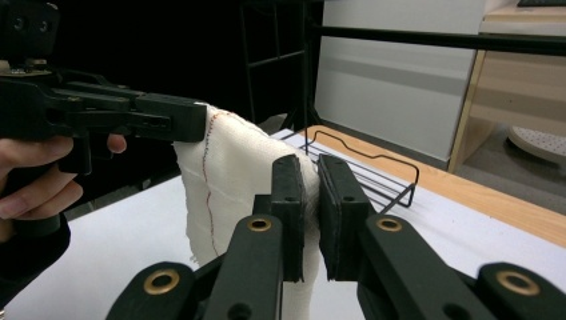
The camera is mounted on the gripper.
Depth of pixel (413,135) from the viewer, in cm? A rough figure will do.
That's 152 centimetres.

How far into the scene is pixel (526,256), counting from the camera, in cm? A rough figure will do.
Approximately 32 centimetres.

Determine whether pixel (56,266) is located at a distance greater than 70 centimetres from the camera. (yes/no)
No.

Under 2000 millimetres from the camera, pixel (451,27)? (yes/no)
Yes.

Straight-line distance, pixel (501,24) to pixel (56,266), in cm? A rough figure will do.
144 centimetres or so.

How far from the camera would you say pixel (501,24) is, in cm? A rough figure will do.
Around 106 centimetres.

